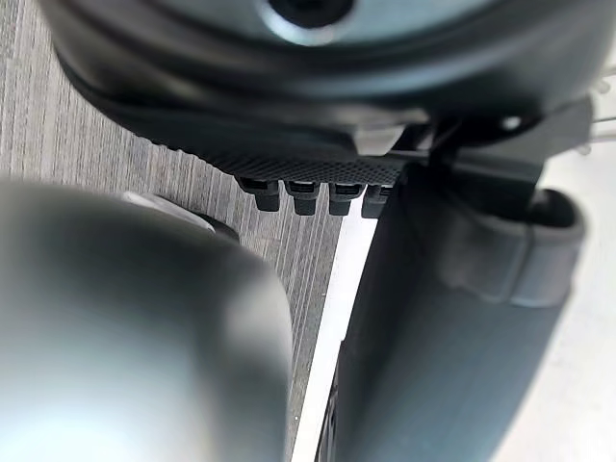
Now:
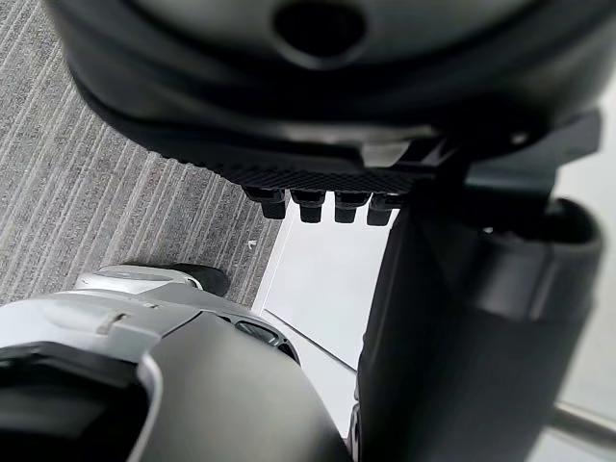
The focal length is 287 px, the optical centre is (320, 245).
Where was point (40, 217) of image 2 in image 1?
hidden
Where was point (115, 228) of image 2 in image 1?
hidden
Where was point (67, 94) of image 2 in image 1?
out of view
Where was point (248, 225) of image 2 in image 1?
hidden
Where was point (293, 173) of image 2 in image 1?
on the gripper
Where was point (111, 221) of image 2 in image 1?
hidden
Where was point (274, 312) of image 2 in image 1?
hidden
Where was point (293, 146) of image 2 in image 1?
on the gripper
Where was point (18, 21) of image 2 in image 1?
out of view
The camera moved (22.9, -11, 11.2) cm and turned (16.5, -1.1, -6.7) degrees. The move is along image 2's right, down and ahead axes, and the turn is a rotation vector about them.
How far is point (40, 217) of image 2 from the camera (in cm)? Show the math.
In image 1: hidden, so can't triangulate
Estimated depth ≈ 49.5 cm
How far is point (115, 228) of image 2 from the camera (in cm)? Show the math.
In image 1: hidden, so can't triangulate
Estimated depth ≈ 53.7 cm
